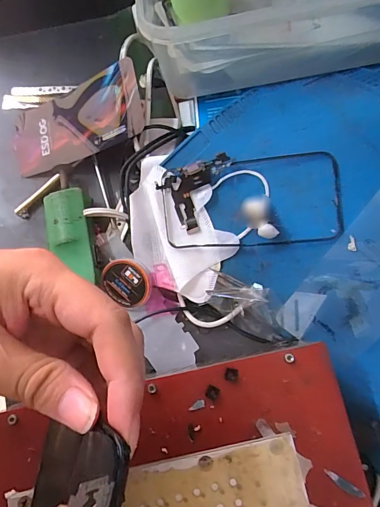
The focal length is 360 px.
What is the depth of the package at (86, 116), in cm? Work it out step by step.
Edge pixels: (16, 153), (138, 92)
Physical size ≈ 14.1 cm
Size in pixels = sqrt((138 - 16)^2 + (153 - 92)^2) = 136 px
Depth = focal length * physical size / size in pixels = 360 * 14.1 / 136 = 37.3 cm
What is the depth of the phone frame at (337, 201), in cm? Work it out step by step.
Edge pixels: (163, 213), (340, 195)
Physical size ≈ 15.4 cm
Size in pixels = sqrt((340 - 163)^2 + (213 - 195)^2) = 178 px
Depth = focal length * physical size / size in pixels = 360 * 15.4 / 178 = 31.1 cm
